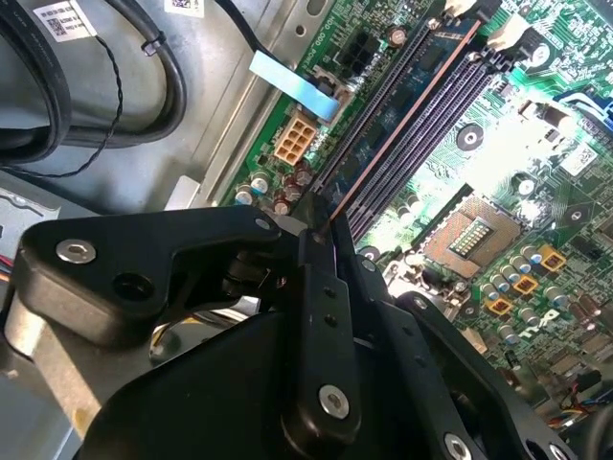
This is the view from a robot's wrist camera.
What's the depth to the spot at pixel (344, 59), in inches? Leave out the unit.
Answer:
5.5
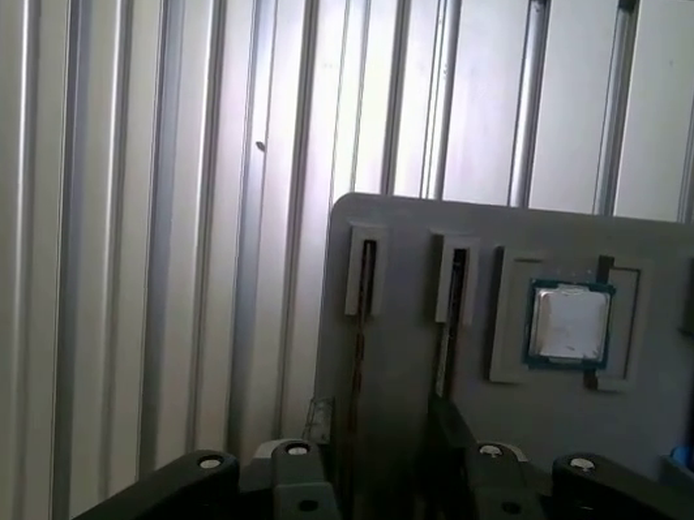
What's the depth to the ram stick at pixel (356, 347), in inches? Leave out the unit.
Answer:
8.8
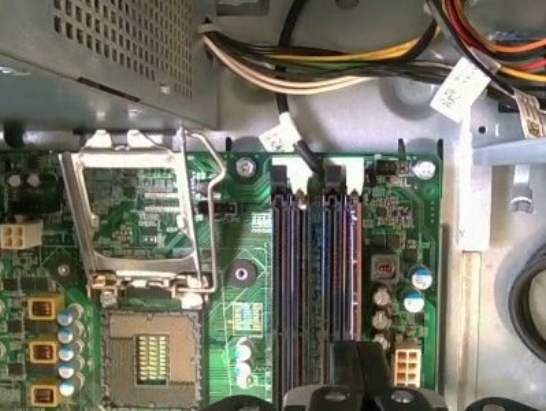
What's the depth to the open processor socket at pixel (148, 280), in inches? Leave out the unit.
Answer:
8.8
